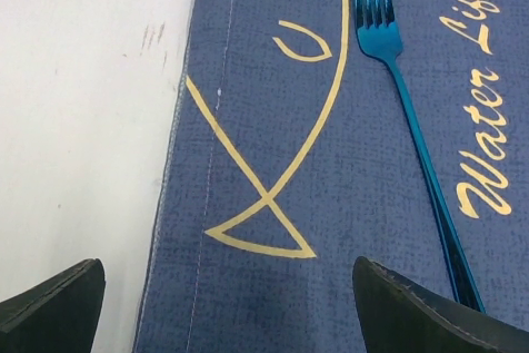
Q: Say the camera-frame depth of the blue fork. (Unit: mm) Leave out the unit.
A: 240
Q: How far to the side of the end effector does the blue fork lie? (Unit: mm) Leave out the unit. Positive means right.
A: 83
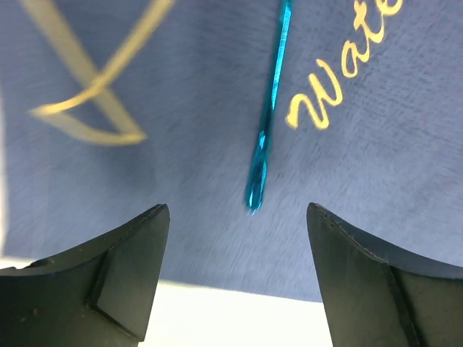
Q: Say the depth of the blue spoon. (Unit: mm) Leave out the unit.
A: 169
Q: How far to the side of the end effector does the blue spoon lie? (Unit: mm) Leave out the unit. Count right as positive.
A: 12
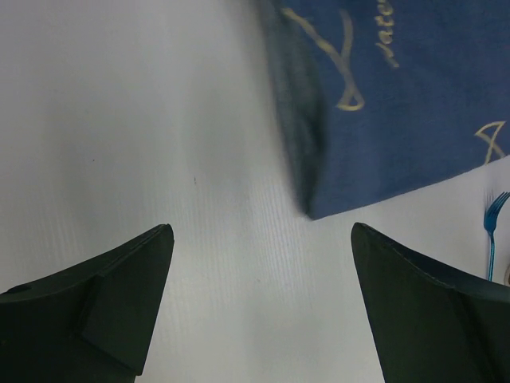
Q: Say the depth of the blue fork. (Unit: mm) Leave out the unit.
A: 422
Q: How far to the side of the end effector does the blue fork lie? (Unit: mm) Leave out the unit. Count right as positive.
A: 316
